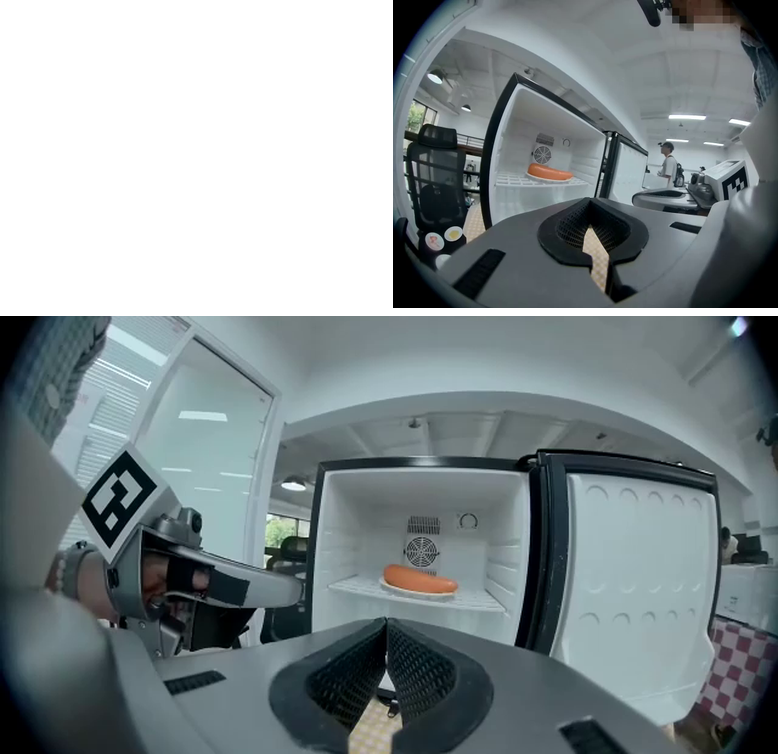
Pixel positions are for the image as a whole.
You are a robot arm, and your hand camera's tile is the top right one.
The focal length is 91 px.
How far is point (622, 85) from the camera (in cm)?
213.5
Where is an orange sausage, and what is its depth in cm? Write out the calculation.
Position in the image: (550, 172)
Opposite edges: (528, 168), (569, 179)
Span in the image = sqrt((569 - 528)^2 + (179 - 168)^2) = 42 px
True span ≈ 15.2 cm
Distance from the camera = focal length * true span / span in the image = 91 * 15.2 / 42 = 32.9 cm
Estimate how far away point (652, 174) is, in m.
1.353
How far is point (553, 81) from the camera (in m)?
2.247
